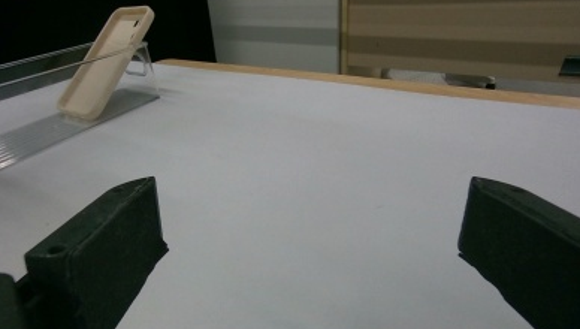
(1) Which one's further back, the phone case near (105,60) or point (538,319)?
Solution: phone case near (105,60)
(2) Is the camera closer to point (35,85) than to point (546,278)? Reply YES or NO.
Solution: NO.
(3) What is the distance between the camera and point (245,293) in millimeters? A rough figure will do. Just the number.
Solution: 174
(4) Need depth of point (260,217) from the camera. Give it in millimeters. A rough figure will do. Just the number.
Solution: 226
